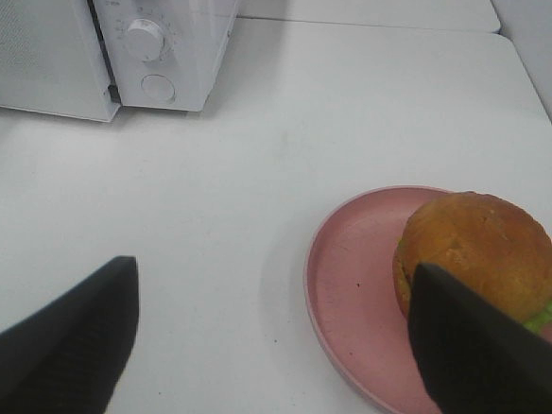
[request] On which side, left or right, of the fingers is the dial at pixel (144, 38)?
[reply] Going by the photo, left.
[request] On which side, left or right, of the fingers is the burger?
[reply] Going by the photo, right.
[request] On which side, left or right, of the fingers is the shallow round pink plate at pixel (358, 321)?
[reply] Going by the photo, right.
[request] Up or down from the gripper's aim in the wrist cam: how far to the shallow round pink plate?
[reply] A correction of 17.0cm down.
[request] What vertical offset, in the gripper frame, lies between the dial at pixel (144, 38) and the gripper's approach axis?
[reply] Roughly 2.9cm up.
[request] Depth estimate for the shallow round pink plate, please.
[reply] 37.0cm from the camera.
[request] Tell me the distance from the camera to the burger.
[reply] Approximately 30.3cm.
